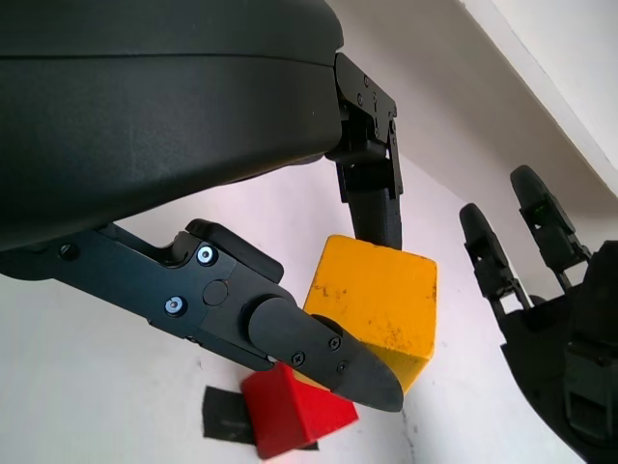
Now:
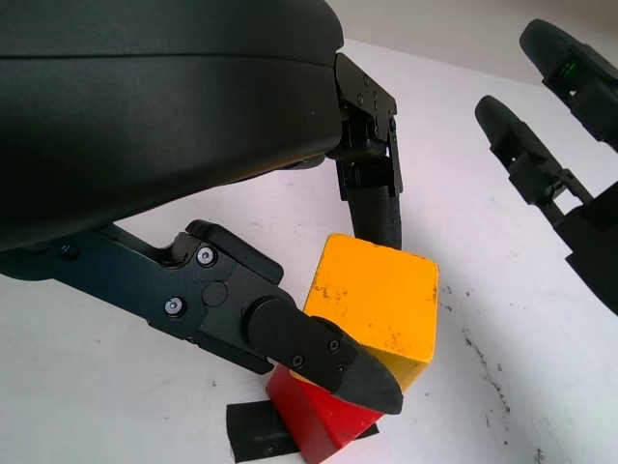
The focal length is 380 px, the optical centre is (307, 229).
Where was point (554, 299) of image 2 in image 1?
[458, 386]
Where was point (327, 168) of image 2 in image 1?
[317, 219]
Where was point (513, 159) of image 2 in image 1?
[479, 258]
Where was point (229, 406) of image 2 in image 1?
[207, 387]
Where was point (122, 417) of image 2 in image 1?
[118, 366]
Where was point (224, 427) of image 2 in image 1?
[200, 404]
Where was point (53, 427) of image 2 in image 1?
[59, 355]
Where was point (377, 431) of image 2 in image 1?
[314, 447]
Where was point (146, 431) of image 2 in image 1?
[136, 386]
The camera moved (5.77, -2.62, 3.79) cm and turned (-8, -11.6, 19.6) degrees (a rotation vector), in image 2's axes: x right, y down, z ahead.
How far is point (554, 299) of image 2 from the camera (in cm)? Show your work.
Match in image 1: (458, 386)
Lens distortion: small
Corrected for the turn = (458, 386) rotated by (8, 11.6, -19.6) degrees = (587, 266)
Disparity in x = 587 − 554 = 33 px
Pixels from centre = 587 − 307 = 280 px
Depth = (focal length × move right − pixels from centre × move ahead) ÷ disparity = (380 × 5.77 − 280 × 3.79) ÷ 33 = (2192.6 − 1061.2) ÷ 33 = 1131.4 ÷ 33 = 34.3 cm
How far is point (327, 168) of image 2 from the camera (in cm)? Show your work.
Match in image 1: (317, 219)
Lens distortion: small
Corrected for the turn = (317, 219) rotated by (8, 11.6, -19.6) degrees = (381, 149)
Disparity in x = 381 − 327 = 54 px
Pixels from centre = 381 − 307 = 74 px
Depth = (focal length × move right − pixels from centre × move ahead) ÷ disparity = (380 × 5.77 − 74 × 3.79) ÷ 54 = (2192.6 − 280.46) ÷ 54 = 1912.14 ÷ 54 = 35.4 cm
